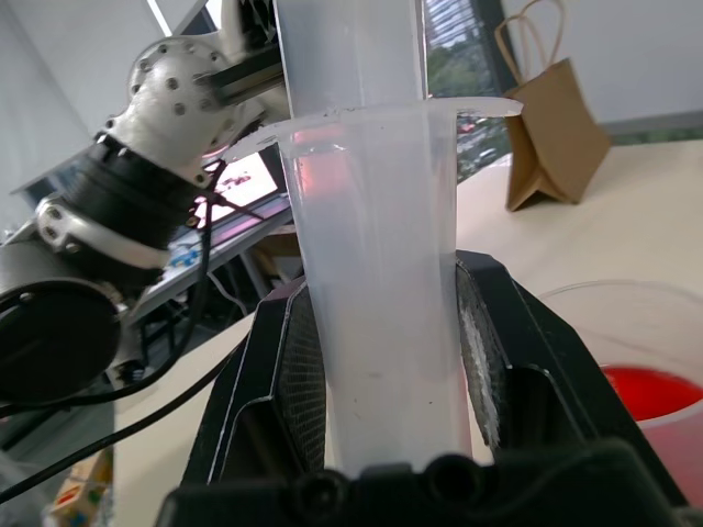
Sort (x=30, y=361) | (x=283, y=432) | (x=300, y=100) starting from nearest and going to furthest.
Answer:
(x=283, y=432), (x=300, y=100), (x=30, y=361)

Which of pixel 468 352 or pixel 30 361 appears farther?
pixel 30 361

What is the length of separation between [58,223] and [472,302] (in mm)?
227

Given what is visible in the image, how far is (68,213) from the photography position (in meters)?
0.222

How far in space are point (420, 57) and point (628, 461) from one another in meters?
0.076

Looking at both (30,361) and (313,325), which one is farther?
(30,361)

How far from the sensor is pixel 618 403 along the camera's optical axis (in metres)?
0.062

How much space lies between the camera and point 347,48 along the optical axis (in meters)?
0.083

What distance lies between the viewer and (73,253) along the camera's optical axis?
22.5cm

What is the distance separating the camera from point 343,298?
0.287ft

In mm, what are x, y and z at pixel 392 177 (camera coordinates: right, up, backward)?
(9, 16, -81)

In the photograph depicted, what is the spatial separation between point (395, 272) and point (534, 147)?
519 mm

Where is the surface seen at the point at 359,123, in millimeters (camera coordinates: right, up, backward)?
(3, 26, -80)

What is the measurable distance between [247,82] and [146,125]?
0.053m

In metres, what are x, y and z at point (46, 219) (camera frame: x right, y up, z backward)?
(-0.157, 0.023, -0.225)

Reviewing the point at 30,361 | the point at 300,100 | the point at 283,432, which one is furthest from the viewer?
the point at 30,361

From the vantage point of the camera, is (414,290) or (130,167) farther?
(130,167)

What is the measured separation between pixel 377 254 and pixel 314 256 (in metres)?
0.013

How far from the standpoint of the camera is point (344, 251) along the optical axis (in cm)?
8.5

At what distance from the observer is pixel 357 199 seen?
8.3cm

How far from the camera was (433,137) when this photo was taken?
0.082m

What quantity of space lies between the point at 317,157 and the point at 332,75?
0.017 meters

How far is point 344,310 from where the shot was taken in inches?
3.46
